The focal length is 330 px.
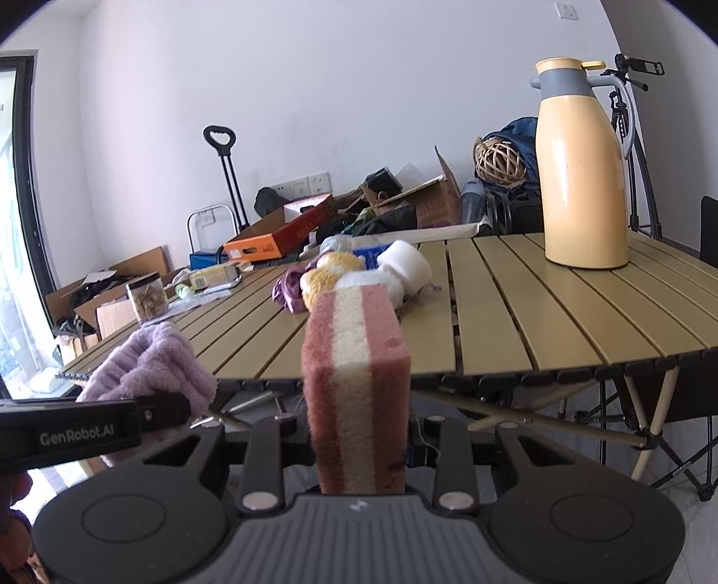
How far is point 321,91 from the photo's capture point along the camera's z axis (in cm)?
112.2

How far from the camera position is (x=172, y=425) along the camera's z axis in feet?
0.52

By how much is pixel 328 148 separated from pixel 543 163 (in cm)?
104.0

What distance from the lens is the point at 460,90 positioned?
101.8cm

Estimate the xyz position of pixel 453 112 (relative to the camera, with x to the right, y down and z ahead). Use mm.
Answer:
(357, -814, 1063)

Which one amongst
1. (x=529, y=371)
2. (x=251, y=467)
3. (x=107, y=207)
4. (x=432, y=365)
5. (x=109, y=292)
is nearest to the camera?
(x=251, y=467)

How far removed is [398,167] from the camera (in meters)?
1.20

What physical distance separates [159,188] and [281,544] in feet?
6.19

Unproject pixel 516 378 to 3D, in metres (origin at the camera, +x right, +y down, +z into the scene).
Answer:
(0.115, 0.040, 0.224)

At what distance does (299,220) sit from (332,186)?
1.451ft

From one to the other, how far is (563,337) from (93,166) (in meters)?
2.43

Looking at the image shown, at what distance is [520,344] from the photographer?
25.8cm

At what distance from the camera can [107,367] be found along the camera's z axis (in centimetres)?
15.1

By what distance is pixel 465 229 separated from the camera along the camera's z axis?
2.445ft

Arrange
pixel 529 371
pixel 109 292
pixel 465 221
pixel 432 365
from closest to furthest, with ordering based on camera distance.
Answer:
pixel 529 371 → pixel 432 365 → pixel 465 221 → pixel 109 292

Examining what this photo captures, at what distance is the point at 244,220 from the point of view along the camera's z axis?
3.898 feet

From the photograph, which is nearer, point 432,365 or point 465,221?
point 432,365

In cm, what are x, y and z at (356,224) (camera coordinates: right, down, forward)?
(-1.1, -28.6, 94.1)

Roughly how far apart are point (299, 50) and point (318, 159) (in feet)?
1.75

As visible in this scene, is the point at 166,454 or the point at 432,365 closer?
the point at 166,454

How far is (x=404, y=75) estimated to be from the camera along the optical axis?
103.8 centimetres

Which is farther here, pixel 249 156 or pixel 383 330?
pixel 249 156

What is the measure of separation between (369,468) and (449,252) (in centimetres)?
57.8
